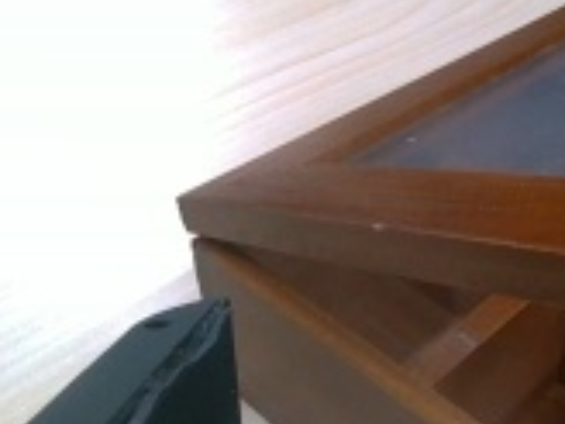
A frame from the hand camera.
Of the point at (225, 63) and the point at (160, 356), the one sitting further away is the point at (225, 63).
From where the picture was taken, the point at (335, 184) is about sixteen centimetres away.
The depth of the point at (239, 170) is nineteen centimetres.
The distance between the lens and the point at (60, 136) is thirty-two centimetres.
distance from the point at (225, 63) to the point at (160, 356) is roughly twenty-nine centimetres
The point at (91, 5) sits forty-one centimetres from the camera.
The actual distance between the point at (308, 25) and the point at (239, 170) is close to twenty-two centimetres.
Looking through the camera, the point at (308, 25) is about thirty-nine centimetres away.
